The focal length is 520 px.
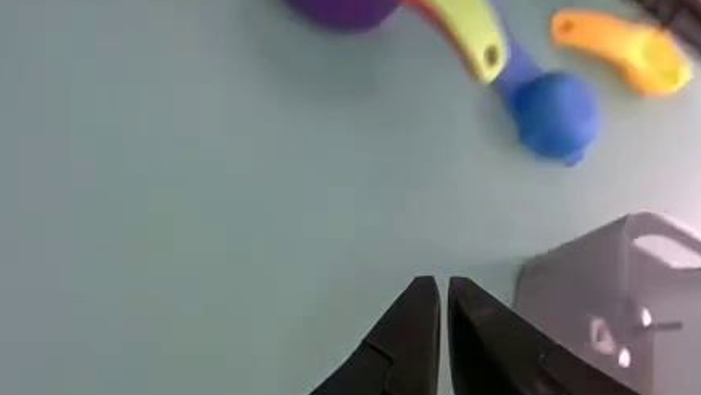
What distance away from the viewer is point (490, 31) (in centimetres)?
27.5

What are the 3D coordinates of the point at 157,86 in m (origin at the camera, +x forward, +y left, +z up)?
(0.258, 0.090, 0.052)

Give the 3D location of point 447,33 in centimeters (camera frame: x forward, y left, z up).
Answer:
(26.6, -5.0, 8.4)

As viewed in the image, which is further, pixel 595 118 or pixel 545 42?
pixel 545 42

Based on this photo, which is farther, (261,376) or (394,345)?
(261,376)

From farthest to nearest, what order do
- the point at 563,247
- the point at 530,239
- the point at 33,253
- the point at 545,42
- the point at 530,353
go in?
1. the point at 545,42
2. the point at 530,239
3. the point at 563,247
4. the point at 33,253
5. the point at 530,353

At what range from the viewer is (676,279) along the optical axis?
31.2cm

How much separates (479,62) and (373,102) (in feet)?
0.218

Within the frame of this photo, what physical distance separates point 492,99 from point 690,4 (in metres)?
0.298

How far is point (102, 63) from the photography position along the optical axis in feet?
0.820

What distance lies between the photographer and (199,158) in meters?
0.256

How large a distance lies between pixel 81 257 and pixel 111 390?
0.182 ft

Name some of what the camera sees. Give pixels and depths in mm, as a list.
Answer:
- purple bottom cup (335, 2): 283 mm

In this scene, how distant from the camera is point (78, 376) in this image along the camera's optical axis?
0.213 meters

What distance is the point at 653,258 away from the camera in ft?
0.990

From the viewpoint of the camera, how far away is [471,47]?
0.875ft

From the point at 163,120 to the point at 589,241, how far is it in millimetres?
221

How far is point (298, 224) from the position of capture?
0.877 ft
